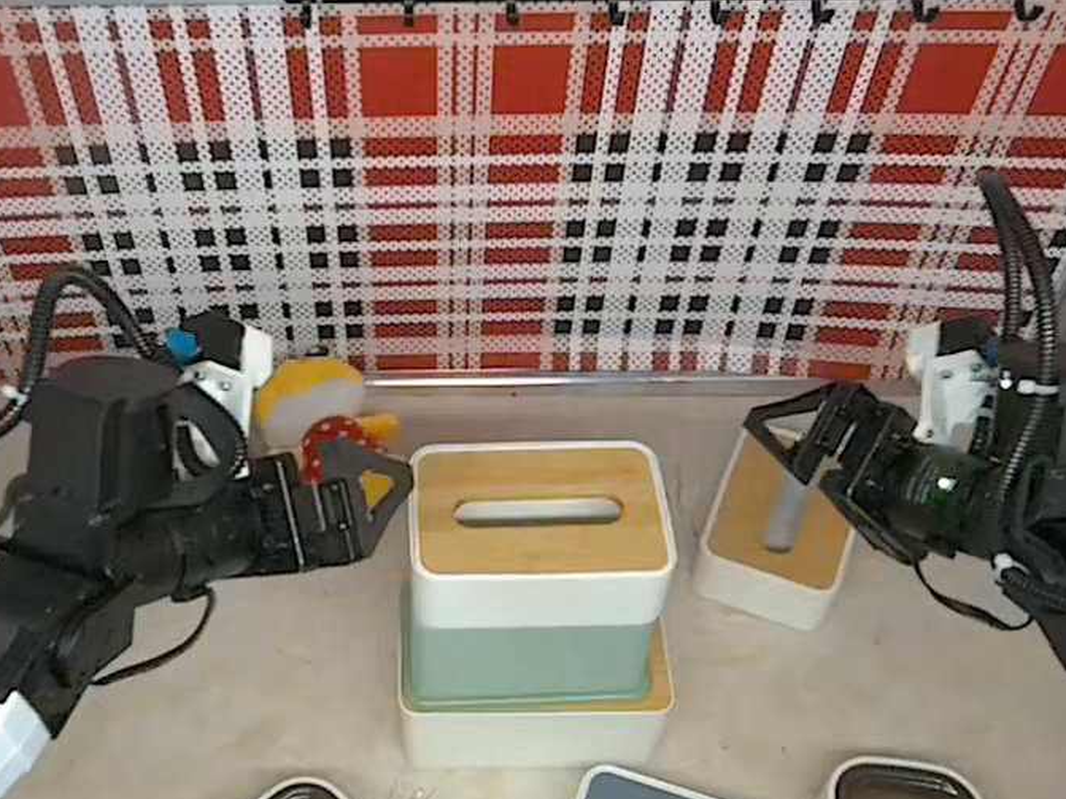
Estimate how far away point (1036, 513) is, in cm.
59.9
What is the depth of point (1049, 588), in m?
0.56
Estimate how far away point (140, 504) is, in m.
0.55
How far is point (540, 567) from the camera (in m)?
0.79
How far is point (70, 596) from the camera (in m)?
0.50
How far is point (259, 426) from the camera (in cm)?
115.1
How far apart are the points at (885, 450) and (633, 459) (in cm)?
19.8
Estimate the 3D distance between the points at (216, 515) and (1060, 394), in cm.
43.3
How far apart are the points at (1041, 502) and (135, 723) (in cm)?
71.0
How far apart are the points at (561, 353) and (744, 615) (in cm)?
37.9
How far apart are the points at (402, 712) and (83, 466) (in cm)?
43.4
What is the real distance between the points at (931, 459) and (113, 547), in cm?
46.9
